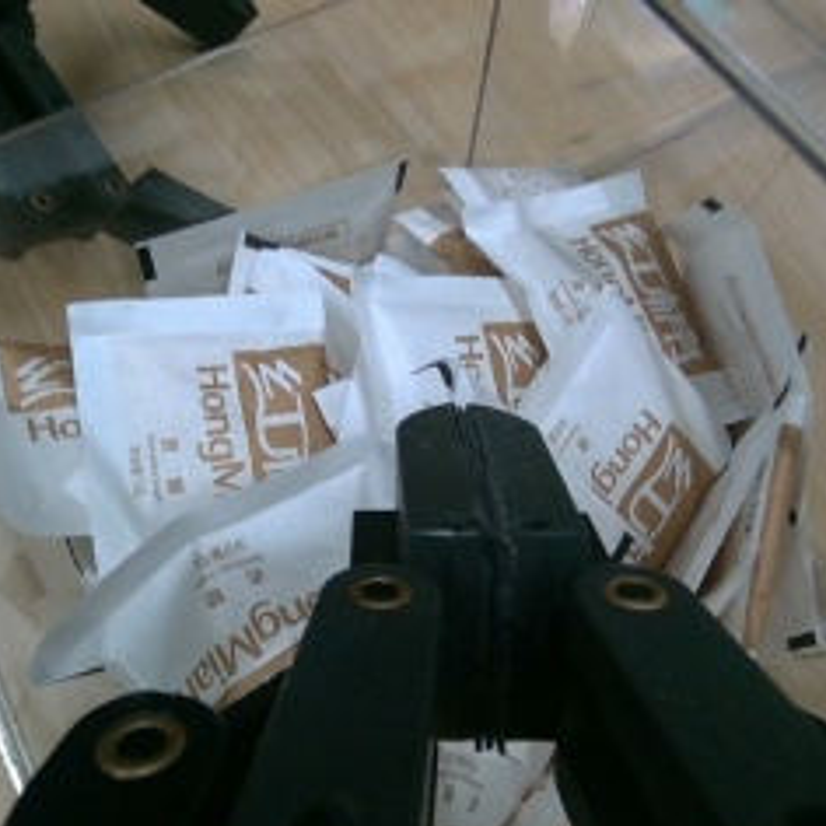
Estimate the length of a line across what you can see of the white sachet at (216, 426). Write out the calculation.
Real size ≈ 4.4 cm
Edge pixels: (84, 438), (321, 418)
Size in pixels = √((321 − 84)² + (438 − 418)²) = 238 px
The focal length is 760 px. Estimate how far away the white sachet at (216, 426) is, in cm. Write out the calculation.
Distance = focal length × real size ÷ size in pixels = 760 × 4.4 ÷ 238 = 14.1 cm
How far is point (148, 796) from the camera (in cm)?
5.3
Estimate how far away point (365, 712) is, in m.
0.06
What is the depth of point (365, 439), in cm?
12.4
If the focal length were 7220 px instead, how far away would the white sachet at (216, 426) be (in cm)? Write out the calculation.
Distance = focal length × real size ÷ size in pixels = 7220 × 4.4 ÷ 238 = 133.5 cm
